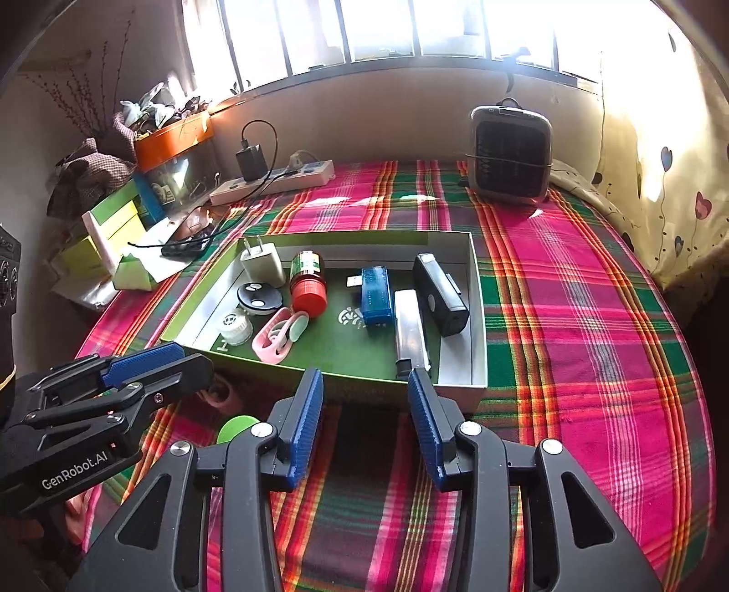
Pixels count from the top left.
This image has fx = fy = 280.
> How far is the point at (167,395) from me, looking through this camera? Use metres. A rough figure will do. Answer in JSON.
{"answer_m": 0.10}
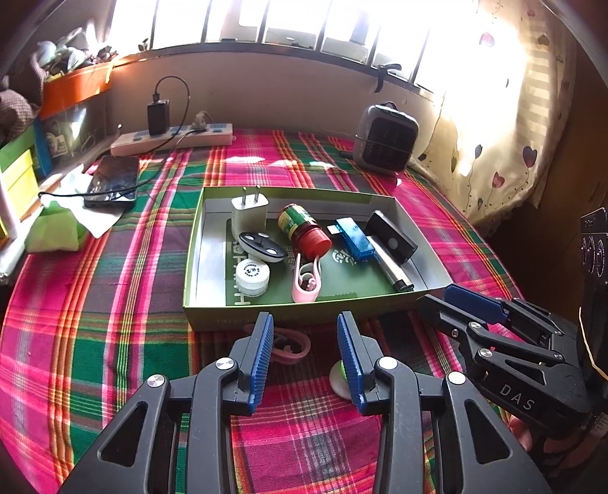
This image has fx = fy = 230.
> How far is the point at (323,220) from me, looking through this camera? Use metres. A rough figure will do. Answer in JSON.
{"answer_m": 0.28}
